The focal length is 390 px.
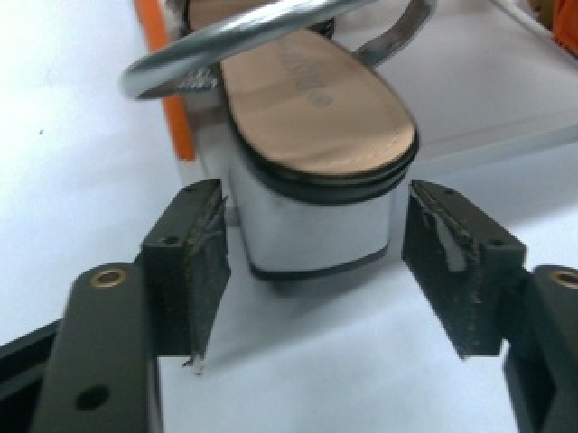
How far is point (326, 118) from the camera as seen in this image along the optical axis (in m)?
0.11

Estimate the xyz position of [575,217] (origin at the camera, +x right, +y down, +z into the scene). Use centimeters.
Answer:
(12.8, 0.0, 17.3)

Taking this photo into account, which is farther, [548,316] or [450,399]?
[450,399]

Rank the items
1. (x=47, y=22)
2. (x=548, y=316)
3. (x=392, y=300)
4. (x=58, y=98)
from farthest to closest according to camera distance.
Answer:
(x=47, y=22) > (x=58, y=98) > (x=392, y=300) > (x=548, y=316)

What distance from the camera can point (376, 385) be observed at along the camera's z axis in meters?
0.13

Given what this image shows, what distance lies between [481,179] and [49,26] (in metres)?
0.26

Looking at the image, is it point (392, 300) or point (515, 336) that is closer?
point (515, 336)

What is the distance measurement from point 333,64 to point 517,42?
179mm

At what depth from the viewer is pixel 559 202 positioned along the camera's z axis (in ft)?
0.58

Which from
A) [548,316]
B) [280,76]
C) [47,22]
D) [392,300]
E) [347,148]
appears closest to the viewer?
[548,316]

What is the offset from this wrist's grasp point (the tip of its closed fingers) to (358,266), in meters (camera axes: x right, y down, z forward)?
(0.014, 0.015, 0.026)

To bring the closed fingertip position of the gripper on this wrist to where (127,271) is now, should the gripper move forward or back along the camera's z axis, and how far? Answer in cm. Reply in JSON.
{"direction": "back", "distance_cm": 3.7}

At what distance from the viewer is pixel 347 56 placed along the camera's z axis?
0.421ft

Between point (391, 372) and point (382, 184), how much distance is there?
0.226 ft

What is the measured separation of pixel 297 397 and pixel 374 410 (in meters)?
0.03

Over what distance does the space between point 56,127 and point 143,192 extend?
0.06 meters

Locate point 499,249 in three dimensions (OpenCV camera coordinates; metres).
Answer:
(0.040, 0.006, 0.073)

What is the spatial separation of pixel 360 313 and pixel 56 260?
0.372 feet

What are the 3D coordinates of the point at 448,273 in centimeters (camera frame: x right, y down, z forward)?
(3.5, 1.3, 8.6)

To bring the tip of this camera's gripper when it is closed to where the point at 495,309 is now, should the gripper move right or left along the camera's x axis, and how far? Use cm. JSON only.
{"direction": "right", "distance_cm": 3.1}

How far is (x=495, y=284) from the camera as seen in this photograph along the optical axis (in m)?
0.08

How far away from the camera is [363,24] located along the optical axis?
0.24m

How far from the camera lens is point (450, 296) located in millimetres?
86

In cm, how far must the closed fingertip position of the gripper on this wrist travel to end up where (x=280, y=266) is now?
2.5

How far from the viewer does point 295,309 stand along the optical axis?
0.14 meters

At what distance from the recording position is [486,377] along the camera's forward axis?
131 mm

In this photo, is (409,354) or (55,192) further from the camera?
(55,192)
